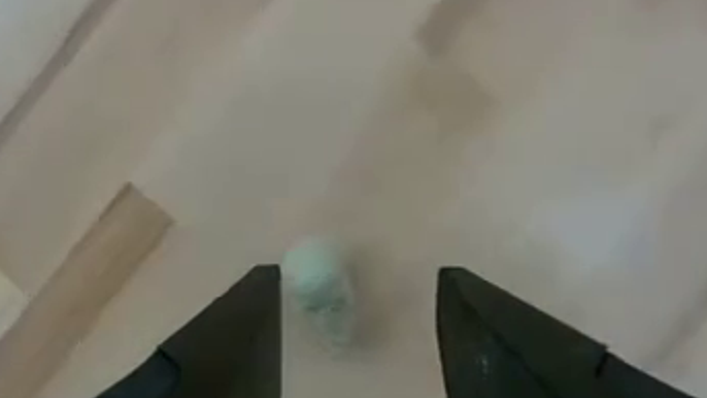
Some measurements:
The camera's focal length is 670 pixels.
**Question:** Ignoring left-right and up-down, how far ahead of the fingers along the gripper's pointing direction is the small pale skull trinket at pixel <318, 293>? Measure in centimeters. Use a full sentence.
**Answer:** The forward distance from the fingertips along the tool axis to the small pale skull trinket at pixel <318, 293> is 8.9 centimeters.

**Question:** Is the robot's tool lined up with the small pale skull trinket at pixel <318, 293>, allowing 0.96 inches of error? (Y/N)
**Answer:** N

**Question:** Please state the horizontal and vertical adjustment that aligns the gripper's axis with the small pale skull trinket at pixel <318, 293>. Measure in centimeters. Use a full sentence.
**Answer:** Aligning the claw with the small pale skull trinket at pixel <318, 293> in the gripper's frame takes 0.5 centimeters to the left and 5.0 centimeters down.

